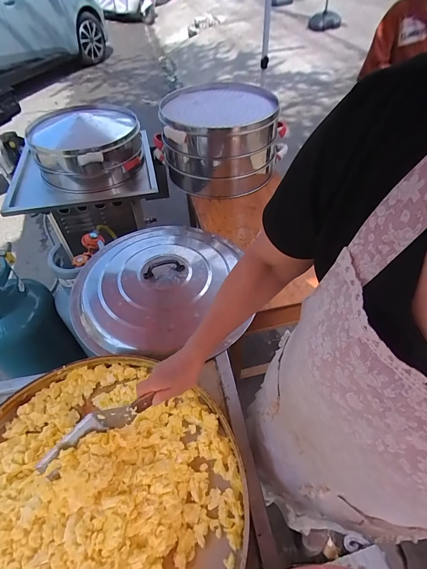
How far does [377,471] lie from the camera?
0.300 metres

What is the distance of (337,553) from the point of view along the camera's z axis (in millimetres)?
1026

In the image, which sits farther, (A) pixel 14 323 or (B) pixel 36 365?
(B) pixel 36 365

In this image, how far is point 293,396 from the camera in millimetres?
438

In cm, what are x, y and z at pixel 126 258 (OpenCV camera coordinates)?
(-27.4, -8.1, 94.4)

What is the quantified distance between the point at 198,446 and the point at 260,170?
39.72 inches

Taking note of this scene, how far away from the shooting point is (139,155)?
4.527ft

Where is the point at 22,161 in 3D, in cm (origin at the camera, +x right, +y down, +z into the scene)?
(-86.1, -55.5, 135.7)

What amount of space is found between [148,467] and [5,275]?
0.799 meters

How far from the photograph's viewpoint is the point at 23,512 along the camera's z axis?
0.498 m

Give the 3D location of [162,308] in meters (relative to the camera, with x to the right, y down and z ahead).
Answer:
(-0.146, 0.069, 0.861)

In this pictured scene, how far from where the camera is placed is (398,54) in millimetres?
1089

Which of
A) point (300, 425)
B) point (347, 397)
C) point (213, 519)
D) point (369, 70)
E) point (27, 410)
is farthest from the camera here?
point (369, 70)

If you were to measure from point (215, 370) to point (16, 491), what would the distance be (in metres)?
0.445

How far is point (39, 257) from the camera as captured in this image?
2063mm

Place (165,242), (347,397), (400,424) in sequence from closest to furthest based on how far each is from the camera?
(400,424) → (347,397) → (165,242)

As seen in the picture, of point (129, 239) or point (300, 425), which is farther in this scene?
point (129, 239)

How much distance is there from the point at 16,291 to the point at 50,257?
0.582 feet

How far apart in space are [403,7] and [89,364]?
1.494 meters

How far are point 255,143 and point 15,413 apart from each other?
104.9 centimetres

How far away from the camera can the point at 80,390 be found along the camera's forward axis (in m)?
0.673

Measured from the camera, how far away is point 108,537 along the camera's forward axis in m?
0.471

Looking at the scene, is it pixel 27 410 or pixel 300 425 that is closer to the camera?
pixel 300 425
